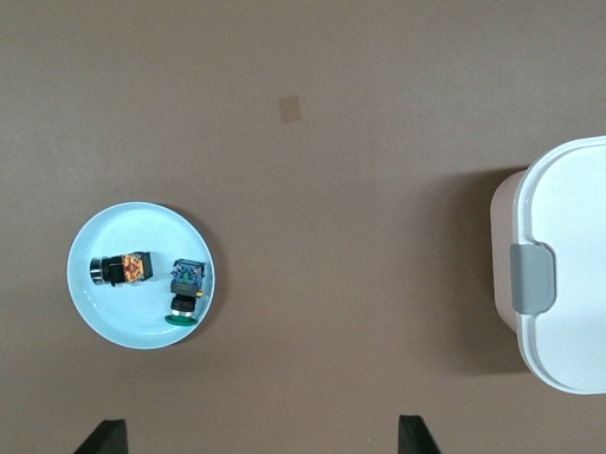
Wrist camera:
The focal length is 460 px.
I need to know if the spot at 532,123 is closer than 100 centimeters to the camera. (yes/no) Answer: yes
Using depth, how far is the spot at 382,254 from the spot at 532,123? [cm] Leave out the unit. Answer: 23.2
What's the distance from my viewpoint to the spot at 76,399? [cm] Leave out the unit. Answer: 59.3
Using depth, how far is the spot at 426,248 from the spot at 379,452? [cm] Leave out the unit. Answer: 27.5
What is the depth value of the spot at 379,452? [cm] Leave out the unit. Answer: 58.6
